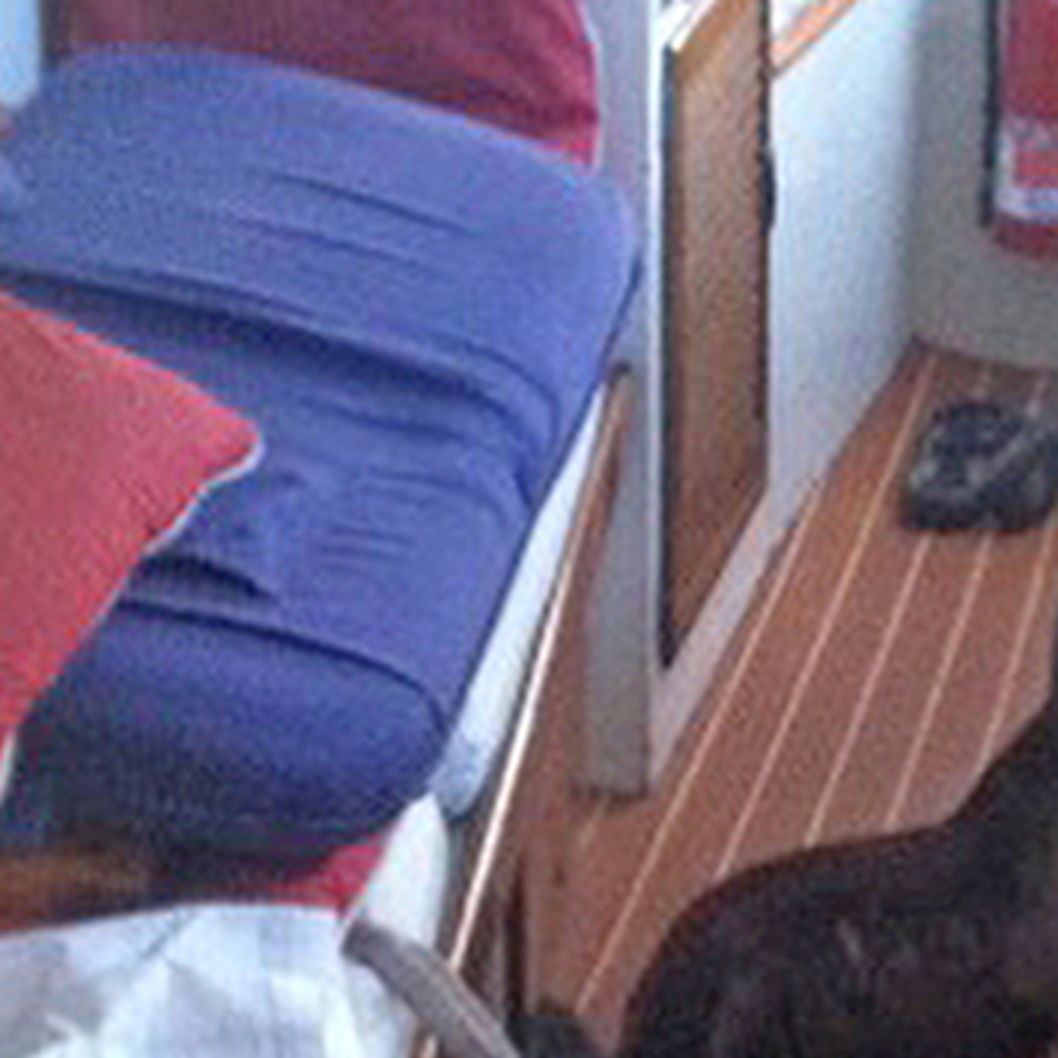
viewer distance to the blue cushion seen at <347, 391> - 3686 millimeters.
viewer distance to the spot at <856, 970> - 4199 millimeters.
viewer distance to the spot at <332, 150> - 3943 millimeters.
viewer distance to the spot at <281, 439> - 3591 millimeters.
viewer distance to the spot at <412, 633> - 3447 millimeters.
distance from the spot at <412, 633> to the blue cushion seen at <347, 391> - 316 millimeters.
